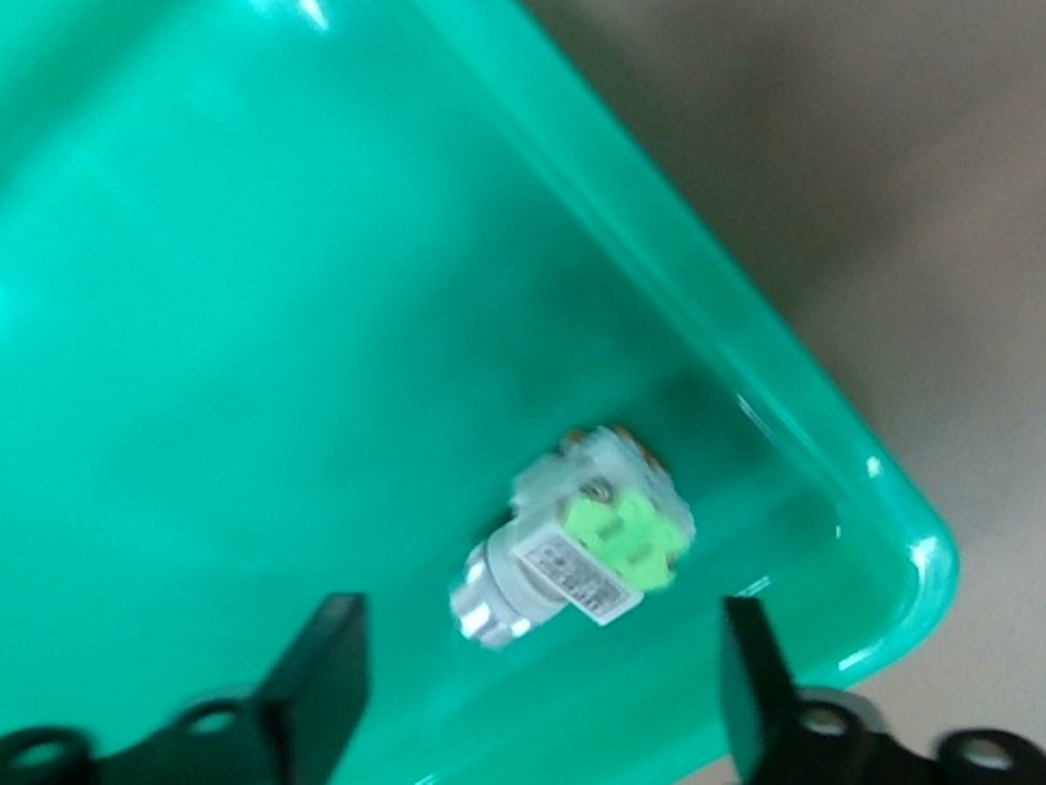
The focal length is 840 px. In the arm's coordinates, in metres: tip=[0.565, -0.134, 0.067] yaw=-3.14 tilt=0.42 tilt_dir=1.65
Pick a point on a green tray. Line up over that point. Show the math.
Green tray: at (279, 243)
Spot straight below the gripper: (548, 410)
Error right in the picture ~ -0.063 m
Error up in the picture ~ 0.052 m
Picture right, in the arm's axes = (cos(yaw), sin(yaw)) = (cos(-3.14), sin(-3.14)) = (-1.000, -0.002)
Picture up, in the arm's axes = (-sin(yaw), cos(yaw)) = (0.002, -1.000)
Move = error right * picture right + error up * picture up = -0.063 * (-1.000, -0.002) + 0.052 * (0.002, -1.000) = (0.063, -0.052) m
Goal = tip + move = (0.565, -0.134) + (0.063, -0.052) = (0.628, -0.186) m
Distance to move = sqrt(0.063**2 + (-0.052)**2) = 0.082 m
Lined up to begin with (within 0.02 m)? 0.082 >= 0.02, so no
